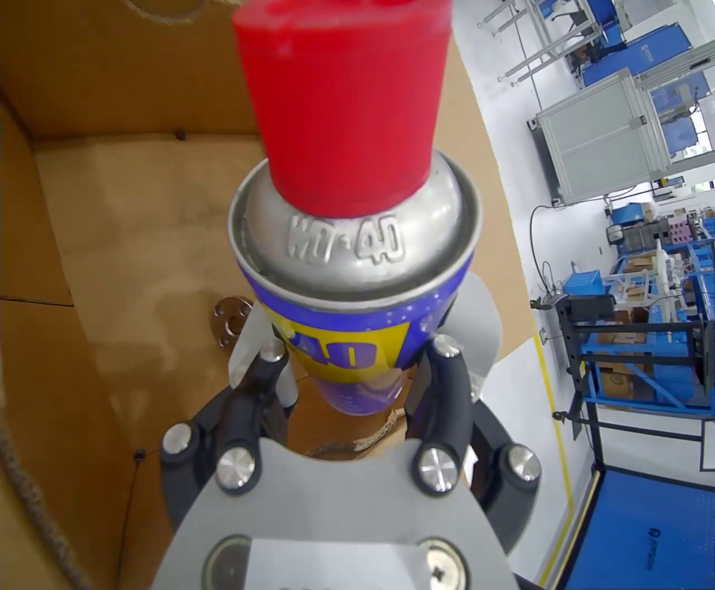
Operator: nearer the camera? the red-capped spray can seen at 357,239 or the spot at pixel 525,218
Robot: red-capped spray can seen at 357,239
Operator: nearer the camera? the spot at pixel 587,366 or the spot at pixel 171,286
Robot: spot at pixel 171,286
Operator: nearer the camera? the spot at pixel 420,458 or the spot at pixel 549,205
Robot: spot at pixel 420,458
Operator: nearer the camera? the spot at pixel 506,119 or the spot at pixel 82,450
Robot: spot at pixel 82,450
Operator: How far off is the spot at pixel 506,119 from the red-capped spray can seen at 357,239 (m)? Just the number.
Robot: 3.05
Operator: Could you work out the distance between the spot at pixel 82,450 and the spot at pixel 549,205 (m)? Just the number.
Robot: 3.46
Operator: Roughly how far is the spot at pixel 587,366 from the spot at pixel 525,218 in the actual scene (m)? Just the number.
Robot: 1.44
